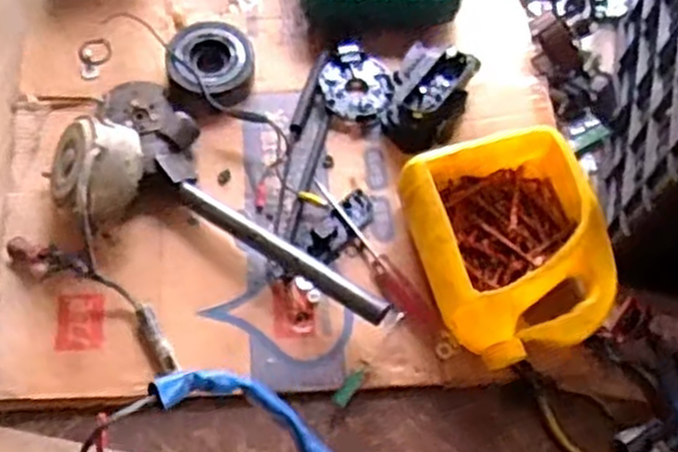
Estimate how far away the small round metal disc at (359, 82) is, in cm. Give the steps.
Opposite edges: (355, 42), (355, 122)
Actual size ≈ 9.5 cm
Size in pixels = 122 − 42 = 80 px
Focal length ≈ 790 px
Depth = focal length × actual size / size in pixels = 790 × 9.5 / 80 = 93.8 cm
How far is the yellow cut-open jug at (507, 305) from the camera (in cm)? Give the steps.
Opposite edges: (487, 136), (556, 349)
Actual size ≈ 22.9 cm
Size in pixels = √((556 − 487)² + (349 − 136)²) = 224 px
Depth = focal length × actual size / size in pixels = 790 × 22.9 / 224 = 80.8 cm
